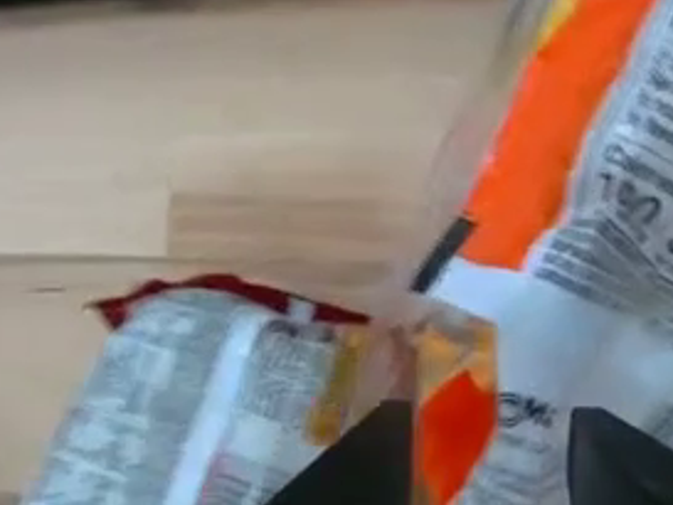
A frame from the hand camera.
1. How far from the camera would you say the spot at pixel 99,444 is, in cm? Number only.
23.3
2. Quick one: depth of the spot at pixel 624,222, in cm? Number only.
11.2
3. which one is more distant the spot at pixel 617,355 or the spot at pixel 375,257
spot at pixel 375,257
